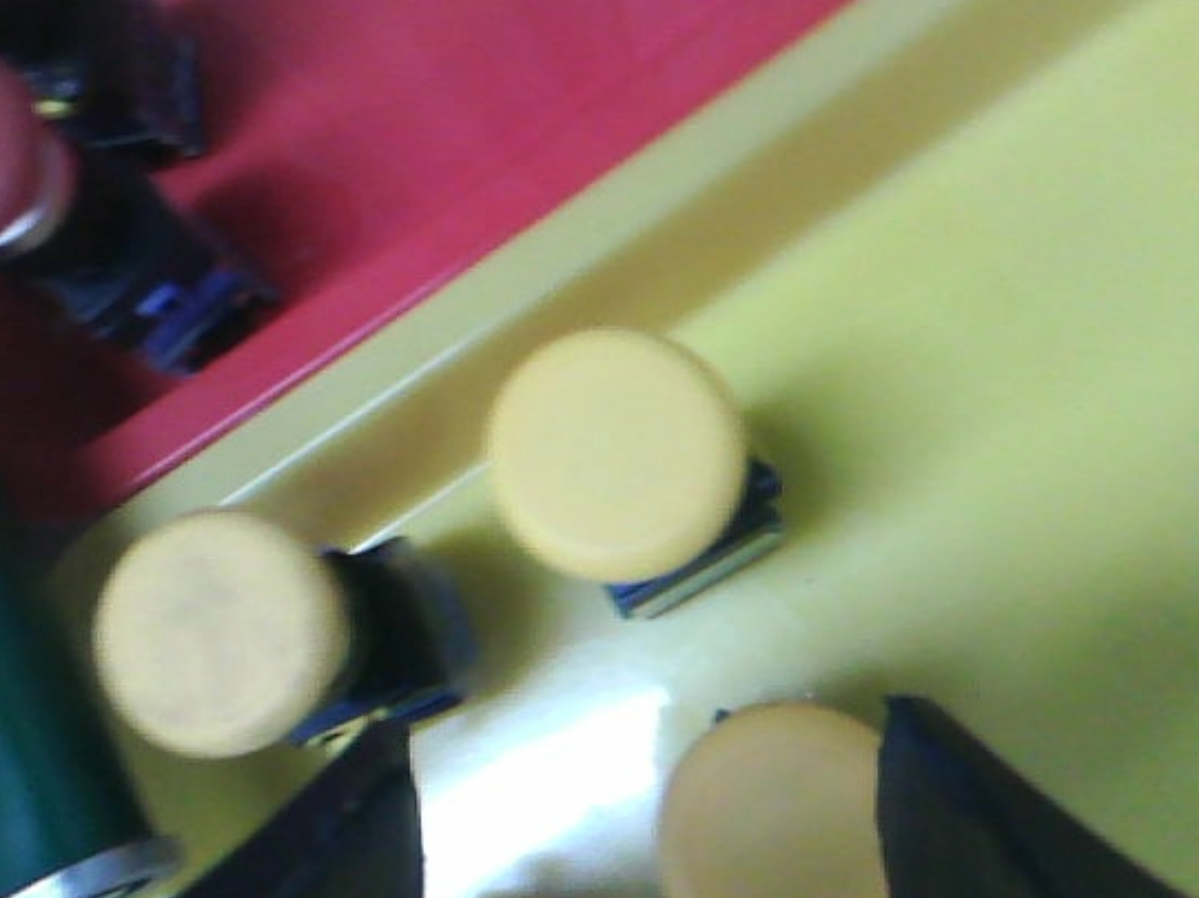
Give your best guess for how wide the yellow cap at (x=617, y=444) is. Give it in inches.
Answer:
1.5 in
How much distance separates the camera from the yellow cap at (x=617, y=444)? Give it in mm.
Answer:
158 mm
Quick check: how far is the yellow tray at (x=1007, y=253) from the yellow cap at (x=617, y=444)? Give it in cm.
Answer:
11.8 cm
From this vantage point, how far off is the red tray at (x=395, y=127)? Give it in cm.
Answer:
26.3 cm
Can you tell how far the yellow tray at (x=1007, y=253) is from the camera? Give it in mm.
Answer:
231 mm
